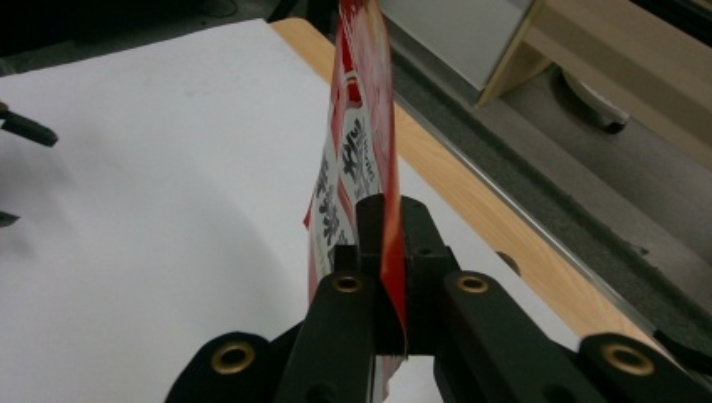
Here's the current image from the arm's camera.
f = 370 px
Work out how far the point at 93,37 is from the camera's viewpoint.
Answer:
1.398 m
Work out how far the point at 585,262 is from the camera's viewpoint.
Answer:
1.213 m
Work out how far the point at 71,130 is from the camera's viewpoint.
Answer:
0.422 m
